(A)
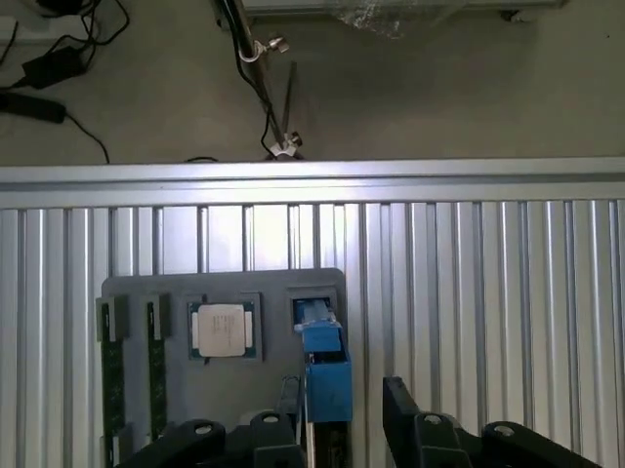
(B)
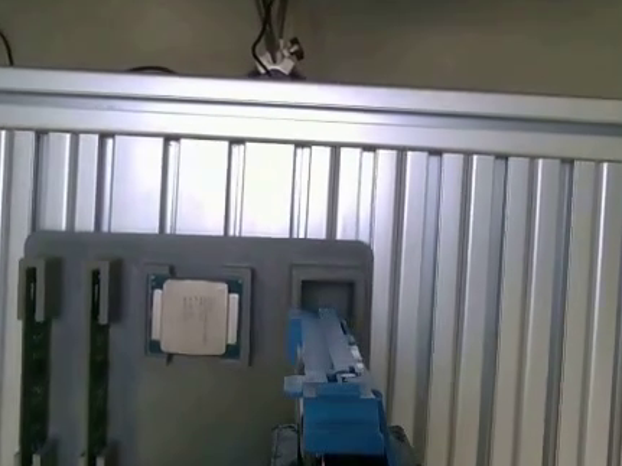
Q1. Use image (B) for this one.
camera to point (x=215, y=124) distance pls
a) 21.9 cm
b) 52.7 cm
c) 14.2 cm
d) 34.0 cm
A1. d

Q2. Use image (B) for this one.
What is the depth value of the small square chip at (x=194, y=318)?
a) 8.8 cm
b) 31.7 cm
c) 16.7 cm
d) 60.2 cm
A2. b

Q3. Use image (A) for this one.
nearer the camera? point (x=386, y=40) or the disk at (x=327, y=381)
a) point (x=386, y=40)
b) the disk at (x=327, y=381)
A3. b

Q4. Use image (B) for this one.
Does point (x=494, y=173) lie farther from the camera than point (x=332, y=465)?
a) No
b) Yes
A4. b

